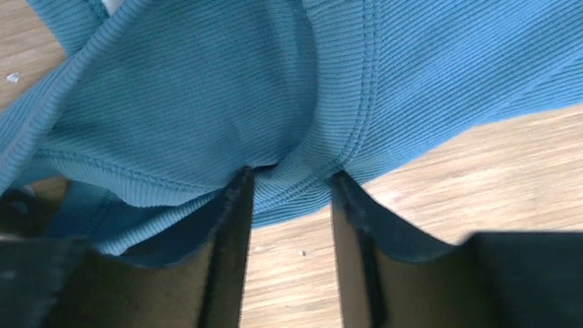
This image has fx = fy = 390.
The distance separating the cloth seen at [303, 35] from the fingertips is 5 cm.
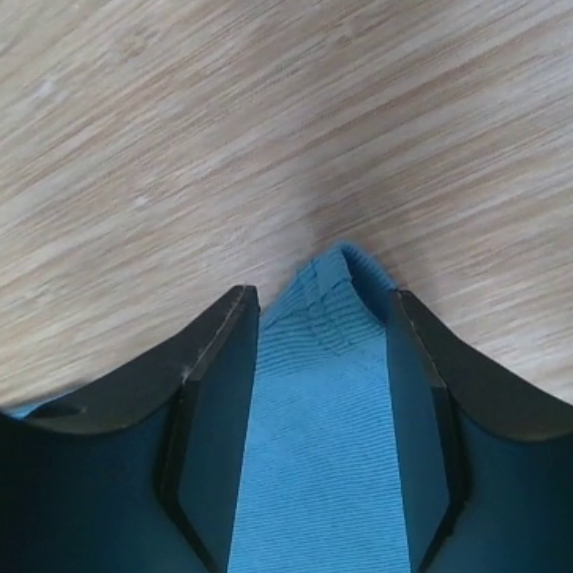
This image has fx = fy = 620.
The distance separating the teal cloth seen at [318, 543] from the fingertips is 10 cm.
